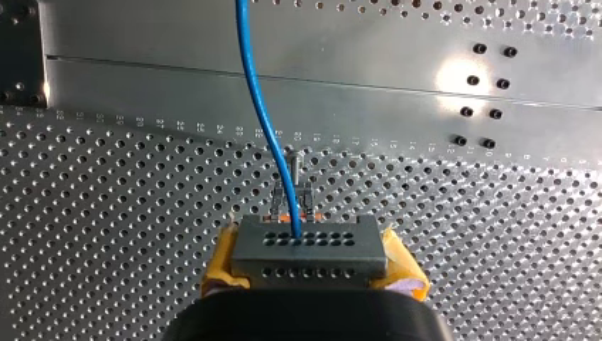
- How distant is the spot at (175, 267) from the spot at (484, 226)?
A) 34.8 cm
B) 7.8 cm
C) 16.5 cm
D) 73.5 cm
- A
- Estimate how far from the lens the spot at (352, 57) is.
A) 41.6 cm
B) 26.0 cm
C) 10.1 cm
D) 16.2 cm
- A
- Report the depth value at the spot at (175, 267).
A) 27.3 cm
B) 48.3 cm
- B
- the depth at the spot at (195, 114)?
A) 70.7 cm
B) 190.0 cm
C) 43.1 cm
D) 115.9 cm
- C
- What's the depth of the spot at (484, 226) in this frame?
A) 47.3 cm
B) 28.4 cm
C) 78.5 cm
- A
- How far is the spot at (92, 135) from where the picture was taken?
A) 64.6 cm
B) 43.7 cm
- B
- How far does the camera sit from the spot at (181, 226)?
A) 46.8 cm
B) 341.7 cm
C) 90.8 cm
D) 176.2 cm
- A
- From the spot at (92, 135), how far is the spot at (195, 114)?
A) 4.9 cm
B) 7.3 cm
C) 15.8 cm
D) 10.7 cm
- D
